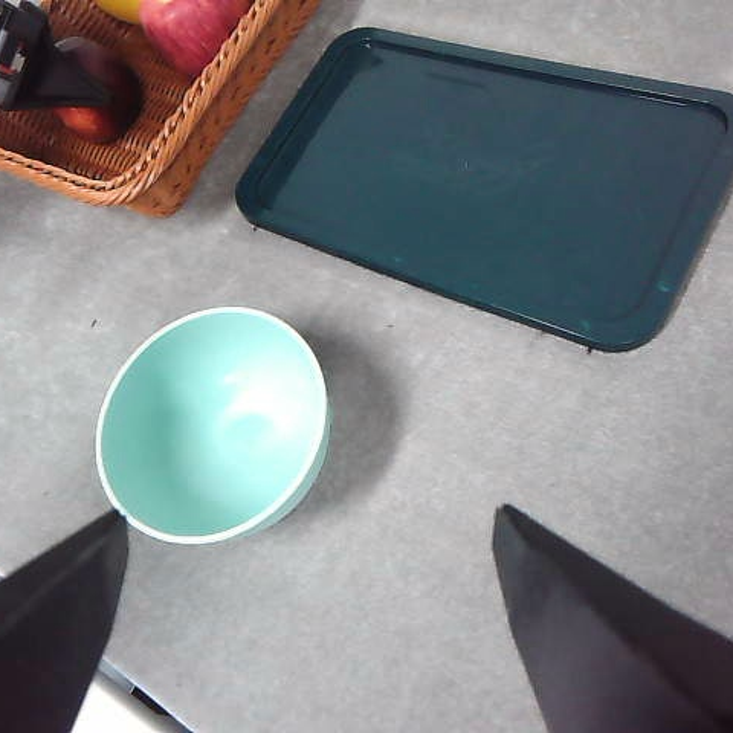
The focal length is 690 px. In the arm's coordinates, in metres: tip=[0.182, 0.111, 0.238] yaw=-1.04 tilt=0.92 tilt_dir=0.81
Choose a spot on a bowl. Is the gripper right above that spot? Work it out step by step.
Bowl: at (214, 420)
Going straight down, the gripper lands at: (475, 658)
Gap right in the image ≈ -0.122 m
Gap up in the image ≈ 0.118 m
Image right, in the arm's axes = (cos(yaw), sin(yaw)) = (cos(-1.04), sin(-1.04)) = (0.506, -0.862)
Image up, in the arm's axes = (-sin(yaw), cos(yaw)) = (0.862, 0.506)
Move = gap right · image right + gap up · image up = -0.122 · (0.506, -0.862) + 0.118 · (0.862, 0.506) = (0.040, 0.165) m
Target = tip + move = (0.182, 0.111) + (0.040, 0.165) = (0.222, 0.276) m
Distance to move = √(0.040² + 0.165²) = 0.170 m
Lined up (within 0.02 m)? 0.170 ≥ 0.02, so no
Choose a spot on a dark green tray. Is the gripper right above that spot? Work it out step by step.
Dark green tray: at (504, 174)
Going straight down, the gripper lands at: (475, 658)
Gap right in the image ≈ 0.046 m
Gap up in the image ≈ 0.254 m
Image right, in the arm's axes = (cos(yaw), sin(yaw)) = (cos(-1.04), sin(-1.04)) = (0.506, -0.862)
Image up, in the arm's axes = (-sin(yaw), cos(yaw)) = (0.862, 0.506)
Move = gap right · image right + gap up · image up = 0.046 · (0.506, -0.862) + 0.254 · (0.862, 0.506) = (0.242, 0.089) m
Target = tip + move = (0.182, 0.111) + (0.242, 0.089) = (0.424, 0.200) m
Distance to move = √(0.242² + 0.089²) = 0.258 m
Lined up (within 0.02 m)? 0.258 ≥ 0.02, so no
